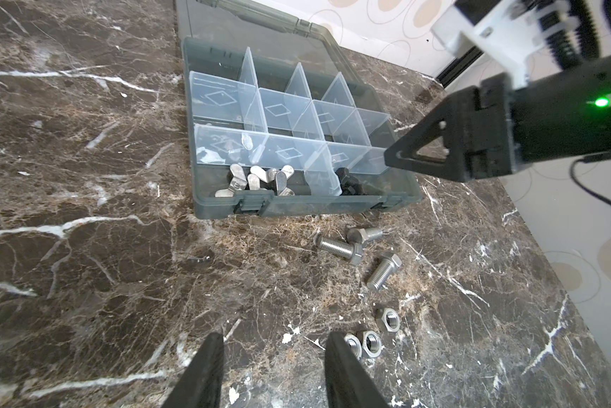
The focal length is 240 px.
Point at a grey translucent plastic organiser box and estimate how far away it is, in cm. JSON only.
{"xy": [263, 127], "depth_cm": 25.3}
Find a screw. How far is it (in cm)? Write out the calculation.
Pixel: (390, 263)
Opposite edges: (372, 289), (396, 255)
Apparent size = sqrt((396 - 372)^2 + (289 - 255)^2) = 42 px
Real size: about 5.1 cm
Distance = focal length * real size / apparent size = 240 * 5.1 / 42 = 29.1 cm
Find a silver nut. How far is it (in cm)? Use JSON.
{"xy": [371, 344], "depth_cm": 25.5}
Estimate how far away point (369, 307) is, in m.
0.278
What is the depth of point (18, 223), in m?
0.186
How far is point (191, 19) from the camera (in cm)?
36.1
